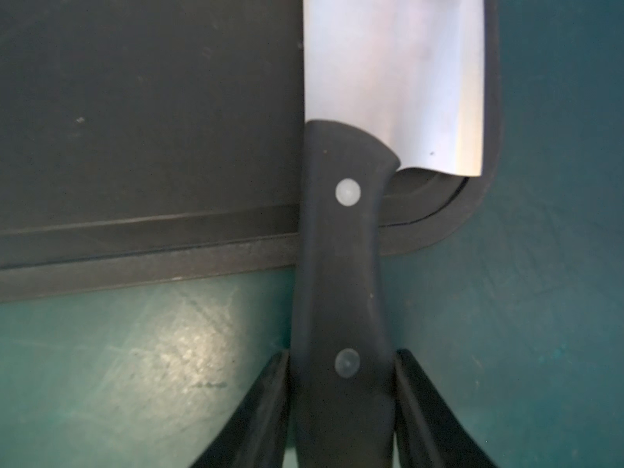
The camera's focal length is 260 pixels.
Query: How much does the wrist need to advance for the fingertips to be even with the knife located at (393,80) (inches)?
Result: 1.9 in
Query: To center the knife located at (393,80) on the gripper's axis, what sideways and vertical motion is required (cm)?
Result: 2.2 cm to the right and 8.9 cm up
